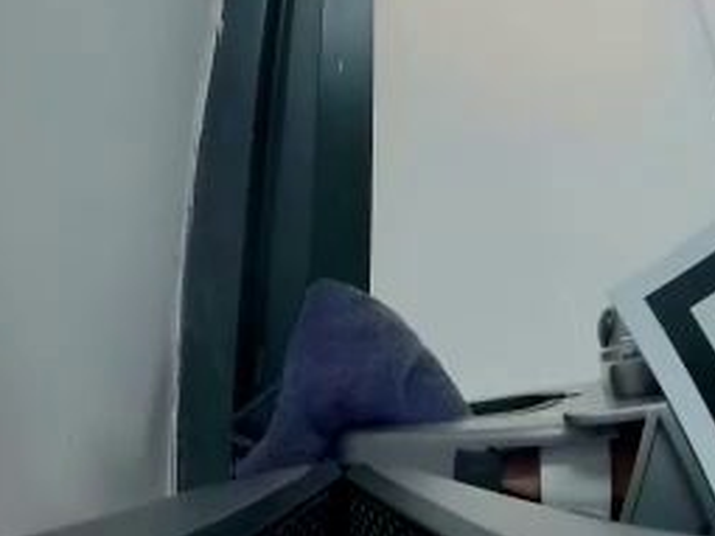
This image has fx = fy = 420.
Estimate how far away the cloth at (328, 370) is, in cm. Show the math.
Real size ≈ 5.6 cm
Edges: (304, 299), (349, 432)
Size in pixels = sqrt((349 - 304)^2 + (432 - 299)^2) = 140 px
Depth = focal length * real size / size in pixels = 420 * 5.6 / 140 = 16.8 cm
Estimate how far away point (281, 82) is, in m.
0.240
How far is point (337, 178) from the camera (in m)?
0.234
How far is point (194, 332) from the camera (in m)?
0.215
